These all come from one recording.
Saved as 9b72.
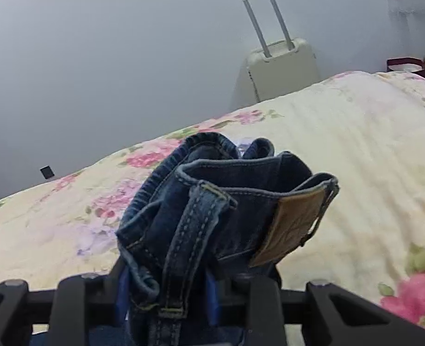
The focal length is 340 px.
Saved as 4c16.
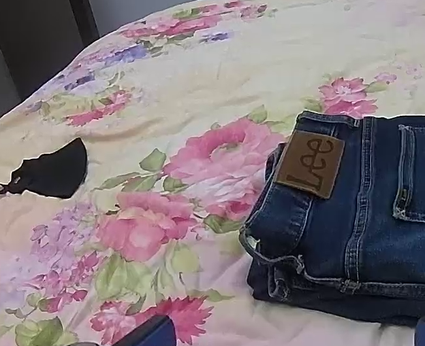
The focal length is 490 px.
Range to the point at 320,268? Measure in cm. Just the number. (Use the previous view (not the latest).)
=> 38.6
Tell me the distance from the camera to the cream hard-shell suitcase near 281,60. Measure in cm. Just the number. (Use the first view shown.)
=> 170.2
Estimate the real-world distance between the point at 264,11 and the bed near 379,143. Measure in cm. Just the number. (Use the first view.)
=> 135.6
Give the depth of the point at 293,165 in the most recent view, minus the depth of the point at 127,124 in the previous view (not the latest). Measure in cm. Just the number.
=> -164.4
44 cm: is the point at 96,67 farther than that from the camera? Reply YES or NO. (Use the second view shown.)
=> YES.
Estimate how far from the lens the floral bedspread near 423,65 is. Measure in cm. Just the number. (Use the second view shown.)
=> 68.8
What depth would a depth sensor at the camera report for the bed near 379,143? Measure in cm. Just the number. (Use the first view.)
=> 54.7
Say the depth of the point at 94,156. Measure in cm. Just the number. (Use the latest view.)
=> 68.9
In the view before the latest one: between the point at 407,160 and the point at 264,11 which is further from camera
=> point at 264,11
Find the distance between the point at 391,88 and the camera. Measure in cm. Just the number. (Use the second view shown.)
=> 64.6
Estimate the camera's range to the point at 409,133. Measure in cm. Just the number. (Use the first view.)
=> 52.4
